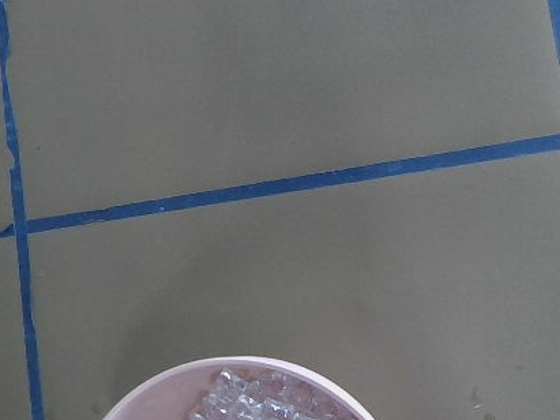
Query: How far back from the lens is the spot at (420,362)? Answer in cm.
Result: 42.2 centimetres
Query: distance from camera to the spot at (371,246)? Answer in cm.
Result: 43.0 centimetres
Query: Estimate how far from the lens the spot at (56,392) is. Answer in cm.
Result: 47.8 centimetres
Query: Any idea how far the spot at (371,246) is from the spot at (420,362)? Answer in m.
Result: 0.082 metres
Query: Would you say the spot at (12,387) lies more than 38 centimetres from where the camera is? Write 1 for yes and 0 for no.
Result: 1
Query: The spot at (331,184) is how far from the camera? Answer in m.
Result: 0.436 metres
